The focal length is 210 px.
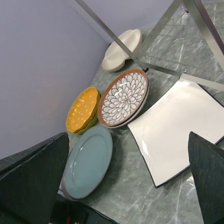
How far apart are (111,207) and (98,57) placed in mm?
752

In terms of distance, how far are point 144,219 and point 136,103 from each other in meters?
0.313

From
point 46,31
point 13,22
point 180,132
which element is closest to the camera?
point 180,132

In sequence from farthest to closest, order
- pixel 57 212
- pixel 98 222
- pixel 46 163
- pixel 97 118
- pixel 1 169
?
1. pixel 97 118
2. pixel 57 212
3. pixel 98 222
4. pixel 46 163
5. pixel 1 169

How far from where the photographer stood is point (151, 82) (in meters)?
0.648

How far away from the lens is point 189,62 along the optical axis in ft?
1.872

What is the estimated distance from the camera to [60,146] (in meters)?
0.137

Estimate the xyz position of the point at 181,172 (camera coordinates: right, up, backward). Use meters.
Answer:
(0.140, -0.123, -0.409)

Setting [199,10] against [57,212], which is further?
[57,212]

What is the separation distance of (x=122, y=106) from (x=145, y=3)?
43.2cm

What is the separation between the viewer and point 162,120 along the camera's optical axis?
0.516m

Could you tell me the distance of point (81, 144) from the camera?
0.706m

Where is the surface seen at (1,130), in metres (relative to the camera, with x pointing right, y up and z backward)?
(-0.396, -0.068, -0.794)

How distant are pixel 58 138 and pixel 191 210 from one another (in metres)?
0.341

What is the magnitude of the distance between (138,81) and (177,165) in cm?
31.5

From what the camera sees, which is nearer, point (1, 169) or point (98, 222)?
point (1, 169)

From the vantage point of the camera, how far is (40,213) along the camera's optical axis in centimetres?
11.0

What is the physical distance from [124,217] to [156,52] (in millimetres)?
525

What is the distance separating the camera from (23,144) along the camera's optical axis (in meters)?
0.839

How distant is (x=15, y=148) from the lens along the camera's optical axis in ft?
2.696

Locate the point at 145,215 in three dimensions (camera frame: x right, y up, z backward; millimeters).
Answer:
(71, -221, -438)

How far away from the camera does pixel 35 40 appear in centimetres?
87.5

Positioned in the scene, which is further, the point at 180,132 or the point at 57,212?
the point at 57,212
